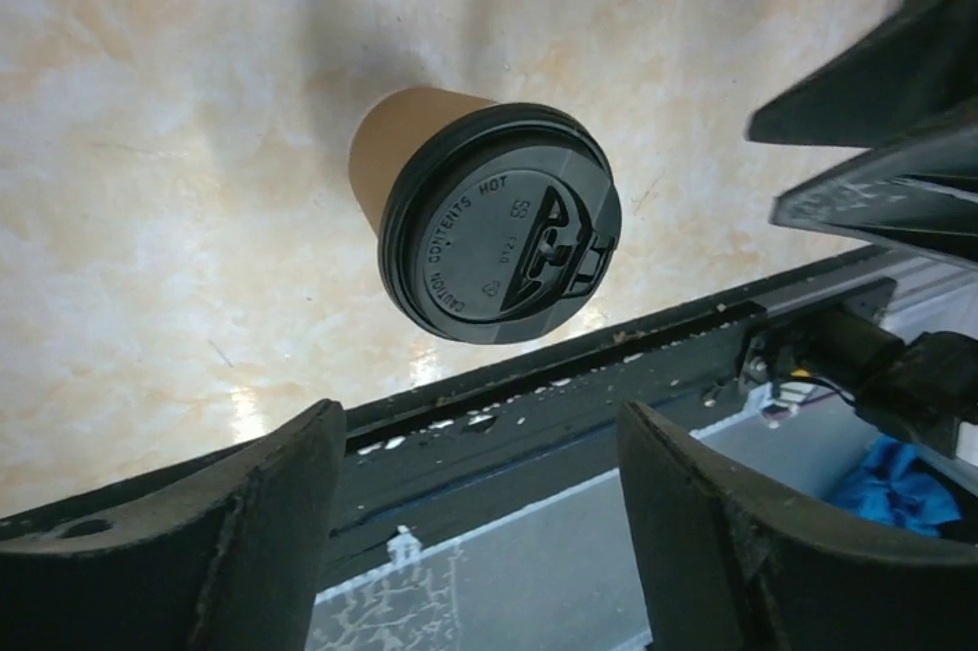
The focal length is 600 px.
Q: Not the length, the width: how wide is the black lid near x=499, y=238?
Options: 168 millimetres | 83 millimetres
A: 83 millimetres
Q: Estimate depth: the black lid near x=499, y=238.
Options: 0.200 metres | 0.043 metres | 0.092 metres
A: 0.200 metres
